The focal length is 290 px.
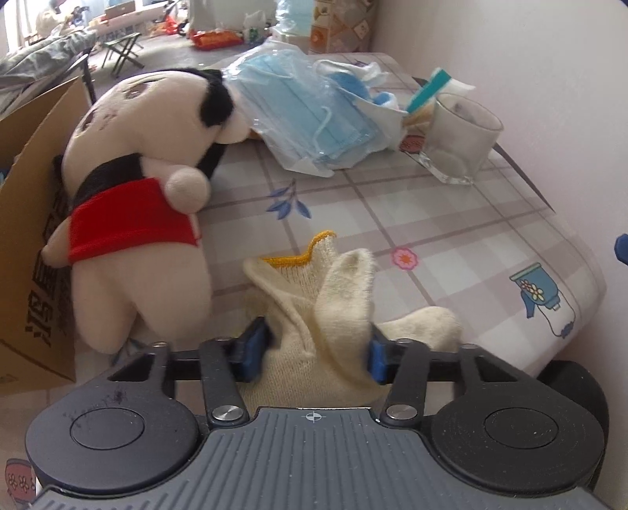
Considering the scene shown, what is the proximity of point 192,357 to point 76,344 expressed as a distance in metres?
0.14

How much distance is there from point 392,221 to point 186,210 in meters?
0.16

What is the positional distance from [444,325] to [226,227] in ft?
0.53

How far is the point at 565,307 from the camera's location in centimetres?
18.0

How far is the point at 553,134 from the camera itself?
0.37 metres

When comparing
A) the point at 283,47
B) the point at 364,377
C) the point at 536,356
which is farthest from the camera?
the point at 283,47

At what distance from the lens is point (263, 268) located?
0.17 m

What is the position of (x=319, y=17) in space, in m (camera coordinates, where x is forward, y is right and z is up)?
(0.705, 0.010, 0.766)

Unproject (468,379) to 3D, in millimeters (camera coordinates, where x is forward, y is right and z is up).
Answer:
(68, 41, -33)

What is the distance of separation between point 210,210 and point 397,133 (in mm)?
195

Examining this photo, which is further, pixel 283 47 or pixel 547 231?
pixel 283 47

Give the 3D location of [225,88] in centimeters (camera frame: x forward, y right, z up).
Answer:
(18.7, -6.8, 12.8)

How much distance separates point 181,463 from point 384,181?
0.27m

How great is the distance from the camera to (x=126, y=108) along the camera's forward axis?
136 millimetres

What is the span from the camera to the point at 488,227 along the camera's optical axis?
244mm

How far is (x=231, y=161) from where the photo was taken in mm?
260

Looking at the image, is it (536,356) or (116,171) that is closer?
(116,171)

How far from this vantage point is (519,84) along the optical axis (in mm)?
396

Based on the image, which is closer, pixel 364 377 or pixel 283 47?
pixel 364 377

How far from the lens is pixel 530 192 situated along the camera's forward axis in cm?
29.9

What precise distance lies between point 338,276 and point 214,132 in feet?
0.41

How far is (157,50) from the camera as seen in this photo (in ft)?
6.00

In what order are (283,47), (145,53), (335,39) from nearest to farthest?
(283,47) < (335,39) < (145,53)
